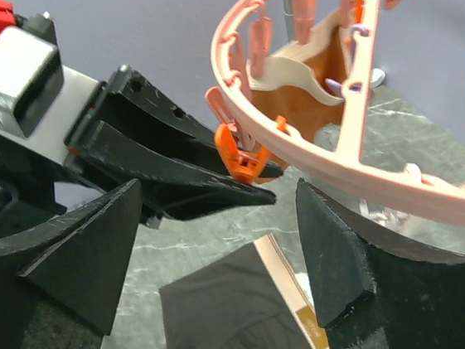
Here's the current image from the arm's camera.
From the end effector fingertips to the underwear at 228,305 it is 42.6 cm.
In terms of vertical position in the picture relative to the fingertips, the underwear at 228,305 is further down.
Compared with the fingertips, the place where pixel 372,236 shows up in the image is lower.
